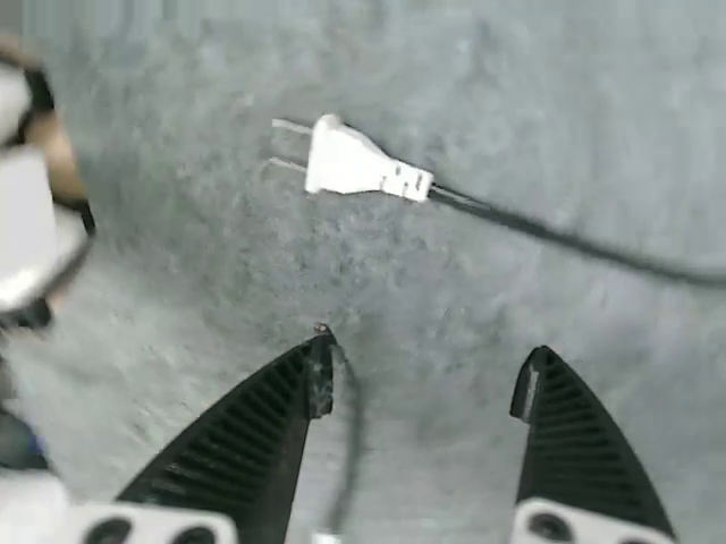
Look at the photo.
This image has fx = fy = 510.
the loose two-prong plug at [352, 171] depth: 166 millimeters
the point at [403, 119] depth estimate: 159 millimeters
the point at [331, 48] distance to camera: 155 millimeters
